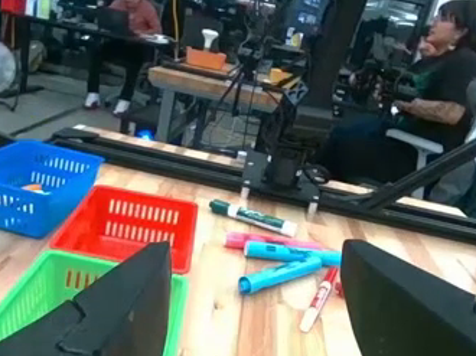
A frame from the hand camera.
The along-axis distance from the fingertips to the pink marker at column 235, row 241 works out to 40.3 cm.
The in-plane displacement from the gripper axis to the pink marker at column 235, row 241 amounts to 0.9 cm right and 19.9 cm down.
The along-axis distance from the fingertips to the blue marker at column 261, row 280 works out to 31.3 cm.
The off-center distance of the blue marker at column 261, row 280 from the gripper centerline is 3.3 cm right.
